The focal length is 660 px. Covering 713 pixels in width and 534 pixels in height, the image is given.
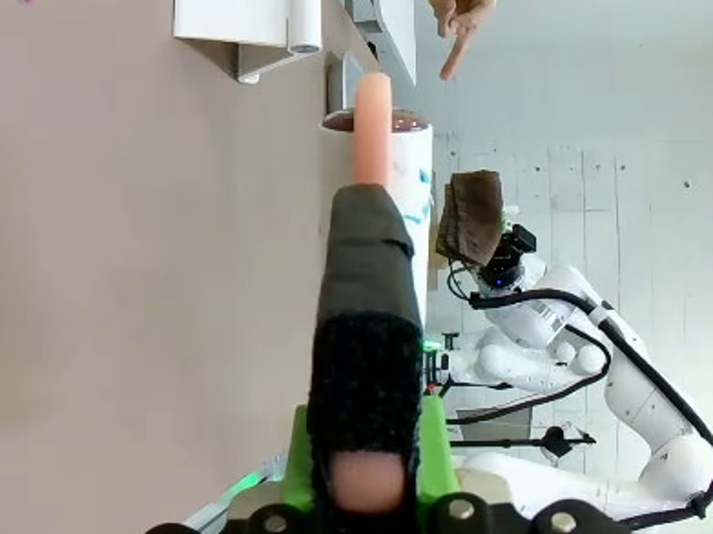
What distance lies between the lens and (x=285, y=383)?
0.676 meters

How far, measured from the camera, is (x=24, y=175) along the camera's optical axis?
0.295m

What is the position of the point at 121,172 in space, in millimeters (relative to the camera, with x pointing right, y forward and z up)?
(-143, 381, 58)

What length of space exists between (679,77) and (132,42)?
4.310 metres

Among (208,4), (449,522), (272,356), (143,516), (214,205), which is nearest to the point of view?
(449,522)

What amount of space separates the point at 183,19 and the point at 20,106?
0.187 metres

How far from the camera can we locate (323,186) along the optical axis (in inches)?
32.69

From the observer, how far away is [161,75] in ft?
1.405

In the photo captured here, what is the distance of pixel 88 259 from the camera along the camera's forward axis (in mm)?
348

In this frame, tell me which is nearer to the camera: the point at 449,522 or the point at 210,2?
the point at 449,522

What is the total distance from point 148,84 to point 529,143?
3930mm

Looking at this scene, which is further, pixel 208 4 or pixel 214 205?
pixel 214 205

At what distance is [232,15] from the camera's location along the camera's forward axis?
45.7cm

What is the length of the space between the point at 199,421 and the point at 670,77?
4276mm

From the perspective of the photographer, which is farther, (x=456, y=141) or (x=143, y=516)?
(x=456, y=141)

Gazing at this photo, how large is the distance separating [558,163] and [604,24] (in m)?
0.939

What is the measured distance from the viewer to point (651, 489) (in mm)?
953

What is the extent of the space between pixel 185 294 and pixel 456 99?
157.09 inches

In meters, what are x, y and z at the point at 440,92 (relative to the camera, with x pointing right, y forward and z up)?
(0.556, 4.245, 1.165)

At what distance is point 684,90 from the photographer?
3.867 m

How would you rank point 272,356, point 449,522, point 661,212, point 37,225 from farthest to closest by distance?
point 661,212 > point 272,356 > point 37,225 > point 449,522

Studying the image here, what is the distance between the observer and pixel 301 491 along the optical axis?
115 millimetres

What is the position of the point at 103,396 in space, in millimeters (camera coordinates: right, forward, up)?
(-147, 358, -75)
